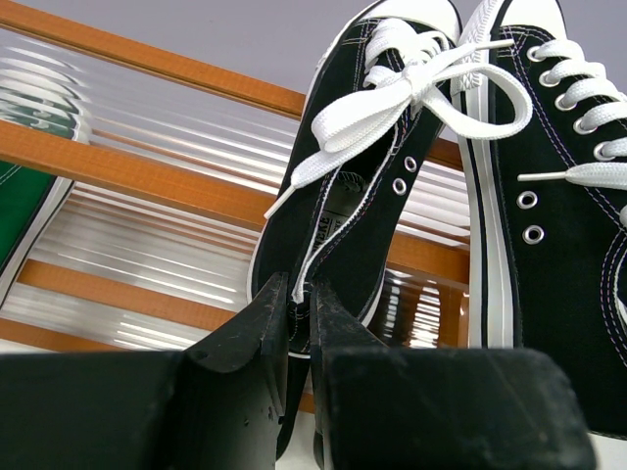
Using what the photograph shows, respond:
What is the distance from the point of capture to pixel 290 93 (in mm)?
251

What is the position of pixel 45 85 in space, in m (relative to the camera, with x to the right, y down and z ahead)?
(-0.201, -0.115, 0.282)

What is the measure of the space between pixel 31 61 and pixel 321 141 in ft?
0.82

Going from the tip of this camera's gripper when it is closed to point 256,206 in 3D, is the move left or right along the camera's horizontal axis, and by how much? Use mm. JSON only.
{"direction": "left", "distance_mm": 28}

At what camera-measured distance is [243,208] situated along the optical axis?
0.714 ft

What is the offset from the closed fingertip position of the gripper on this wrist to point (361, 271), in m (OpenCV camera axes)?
(0.024, -0.003, 0.010)

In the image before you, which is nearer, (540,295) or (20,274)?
(540,295)

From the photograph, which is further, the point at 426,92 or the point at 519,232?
the point at 519,232

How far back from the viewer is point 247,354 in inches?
2.89

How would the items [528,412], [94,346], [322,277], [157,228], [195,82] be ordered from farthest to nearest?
[157,228] → [94,346] → [195,82] → [322,277] → [528,412]

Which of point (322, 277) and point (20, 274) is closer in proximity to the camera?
point (322, 277)

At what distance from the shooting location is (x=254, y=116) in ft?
0.81

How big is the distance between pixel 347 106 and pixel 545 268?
0.12 meters

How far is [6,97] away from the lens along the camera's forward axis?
286 millimetres

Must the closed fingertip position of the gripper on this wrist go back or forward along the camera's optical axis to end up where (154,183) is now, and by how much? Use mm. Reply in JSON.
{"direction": "forward", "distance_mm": 61}

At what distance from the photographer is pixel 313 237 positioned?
0.479 feet

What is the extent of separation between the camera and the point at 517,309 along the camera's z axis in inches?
6.91

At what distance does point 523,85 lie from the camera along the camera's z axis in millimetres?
195

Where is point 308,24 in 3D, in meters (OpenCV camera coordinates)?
(-0.008, -0.213, 0.376)

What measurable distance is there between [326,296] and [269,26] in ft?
1.15

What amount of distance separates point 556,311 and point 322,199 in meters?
0.11

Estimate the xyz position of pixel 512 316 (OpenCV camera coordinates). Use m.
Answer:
(0.091, 0.035, 0.176)

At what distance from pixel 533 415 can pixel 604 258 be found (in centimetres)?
16.7

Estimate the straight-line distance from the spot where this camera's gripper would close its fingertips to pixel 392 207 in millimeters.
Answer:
54

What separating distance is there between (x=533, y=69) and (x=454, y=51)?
53mm

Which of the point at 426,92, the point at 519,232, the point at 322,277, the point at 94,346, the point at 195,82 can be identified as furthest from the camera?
the point at 94,346

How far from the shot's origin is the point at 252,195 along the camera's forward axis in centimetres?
21.9
